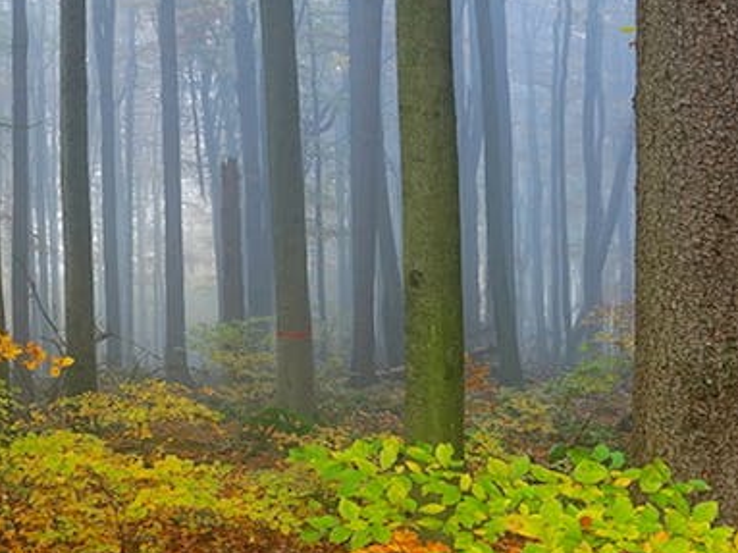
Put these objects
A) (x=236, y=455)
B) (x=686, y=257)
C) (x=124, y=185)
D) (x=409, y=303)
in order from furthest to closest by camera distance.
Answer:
(x=124, y=185)
(x=236, y=455)
(x=409, y=303)
(x=686, y=257)

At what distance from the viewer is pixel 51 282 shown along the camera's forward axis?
1431 inches

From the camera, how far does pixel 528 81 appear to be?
5085cm

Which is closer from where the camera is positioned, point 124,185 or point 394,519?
point 394,519

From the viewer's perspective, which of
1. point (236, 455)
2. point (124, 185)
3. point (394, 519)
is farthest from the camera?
point (124, 185)

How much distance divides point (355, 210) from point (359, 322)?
2.50 metres

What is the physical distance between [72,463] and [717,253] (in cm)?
450

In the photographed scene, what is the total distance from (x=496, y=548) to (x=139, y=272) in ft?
158

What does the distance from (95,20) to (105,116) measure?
8.85 feet

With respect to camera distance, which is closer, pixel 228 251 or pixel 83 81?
pixel 83 81

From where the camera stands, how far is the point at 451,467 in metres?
3.45

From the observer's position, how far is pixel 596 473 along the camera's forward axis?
3.32 m

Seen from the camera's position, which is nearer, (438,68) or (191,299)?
(438,68)

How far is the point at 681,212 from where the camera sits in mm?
4033

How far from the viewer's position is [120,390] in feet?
48.7

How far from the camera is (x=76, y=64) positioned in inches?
632

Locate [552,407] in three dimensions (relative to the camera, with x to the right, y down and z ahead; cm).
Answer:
(248, 187, 1650)

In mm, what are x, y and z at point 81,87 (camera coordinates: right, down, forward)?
(-4107, -2694, 16099)

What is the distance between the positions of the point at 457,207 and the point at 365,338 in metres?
13.1

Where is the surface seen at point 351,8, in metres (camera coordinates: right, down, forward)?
(-0.56, -6.34, 28.34)

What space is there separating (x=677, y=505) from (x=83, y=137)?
45.2 ft

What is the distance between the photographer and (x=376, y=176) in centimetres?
2271

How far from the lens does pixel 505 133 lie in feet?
105
